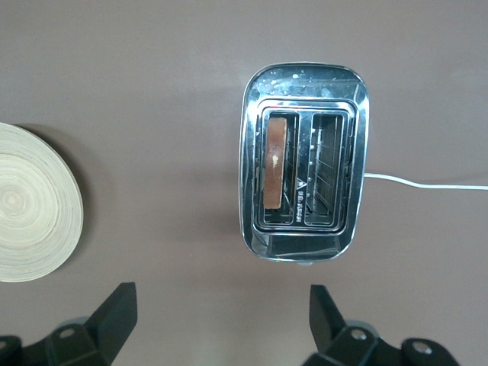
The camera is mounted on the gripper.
Prompt: Need the left-right offset of the toaster @ (303, 84) wrt the fingertips. No need to be exact. Reply in plain English.
Response: The sideways correction needed to align the end effector with the toaster @ (303, 84) is 8 centimeters right.

Prompt: tcp to the toaster @ (303, 84) along the approach axis, how far
No need to be exact. Reply in plain English.
Response: The remaining forward travel before the fingers are even with the toaster @ (303, 84) is 20 centimeters.

